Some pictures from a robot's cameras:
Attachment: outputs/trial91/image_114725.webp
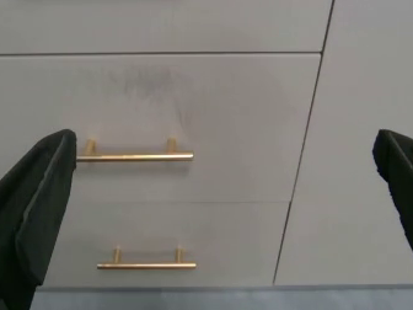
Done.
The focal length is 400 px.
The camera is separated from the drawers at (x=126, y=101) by 442 millimetres.
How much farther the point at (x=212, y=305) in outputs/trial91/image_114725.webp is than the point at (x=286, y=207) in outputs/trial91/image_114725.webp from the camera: 136 millimetres.
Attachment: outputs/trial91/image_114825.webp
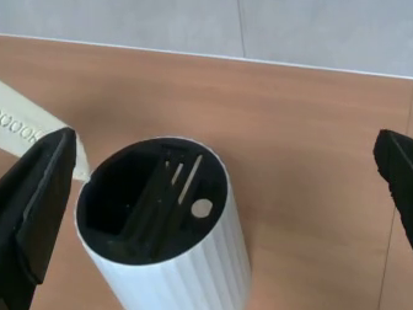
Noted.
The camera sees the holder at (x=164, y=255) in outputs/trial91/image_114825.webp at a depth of 321 millimetres.
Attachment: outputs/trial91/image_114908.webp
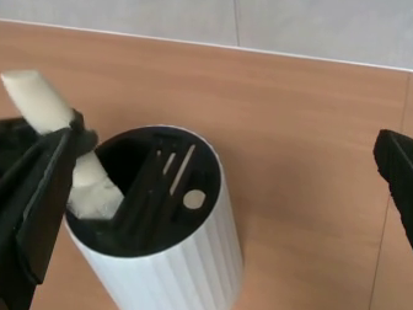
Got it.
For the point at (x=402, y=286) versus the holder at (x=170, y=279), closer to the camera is the holder at (x=170, y=279).
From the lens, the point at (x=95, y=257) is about 321 millimetres away.
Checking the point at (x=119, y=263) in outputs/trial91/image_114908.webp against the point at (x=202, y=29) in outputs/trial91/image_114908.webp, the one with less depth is the point at (x=119, y=263) in outputs/trial91/image_114908.webp.
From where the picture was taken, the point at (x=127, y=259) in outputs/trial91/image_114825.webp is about 324 millimetres away.
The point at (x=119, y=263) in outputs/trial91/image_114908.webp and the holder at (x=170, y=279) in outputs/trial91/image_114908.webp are 47 millimetres apart.
